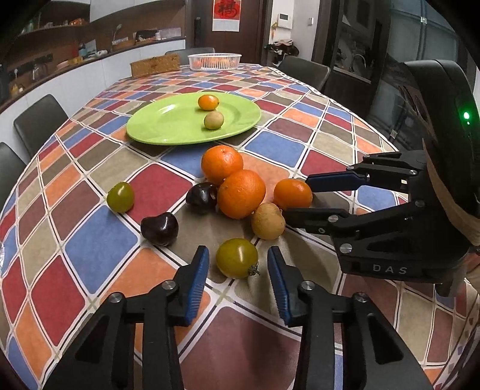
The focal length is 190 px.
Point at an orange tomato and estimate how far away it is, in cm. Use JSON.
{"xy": [207, 102], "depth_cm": 28.0}
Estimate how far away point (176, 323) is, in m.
0.063
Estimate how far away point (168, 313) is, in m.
0.061
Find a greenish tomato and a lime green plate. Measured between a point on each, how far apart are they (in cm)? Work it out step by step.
Greenish tomato: at (237, 256), depth ≈ 11.1 cm
Lime green plate: at (170, 121), depth ≈ 26.8 cm
Offset in the image plane ≈ 20.2 cm
Depth offset = 26.8 − 11.1 = 15.7 cm
Total distance = √(offset in the image plane² + depth offset²) = √(20.2² + 15.7²) = 25.6 cm
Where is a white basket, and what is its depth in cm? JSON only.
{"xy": [209, 61], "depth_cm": 63.2}
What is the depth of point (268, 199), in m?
0.173
